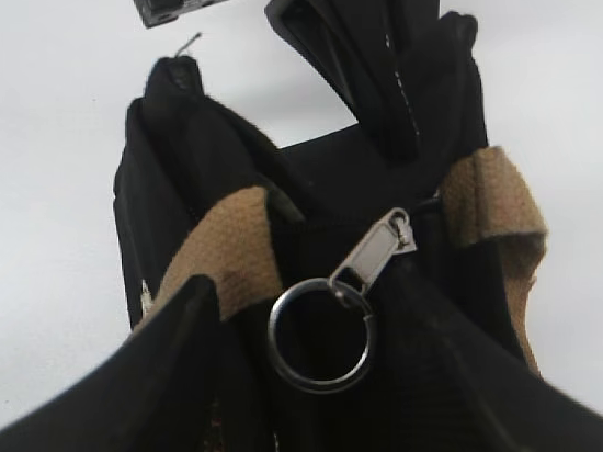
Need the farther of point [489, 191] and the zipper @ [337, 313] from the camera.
point [489, 191]
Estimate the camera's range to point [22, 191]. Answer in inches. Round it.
12 inches
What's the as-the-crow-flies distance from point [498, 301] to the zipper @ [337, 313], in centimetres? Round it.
5 centimetres
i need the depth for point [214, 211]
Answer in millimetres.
134 millimetres
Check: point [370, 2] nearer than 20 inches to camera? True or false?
true
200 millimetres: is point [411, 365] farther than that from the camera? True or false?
false
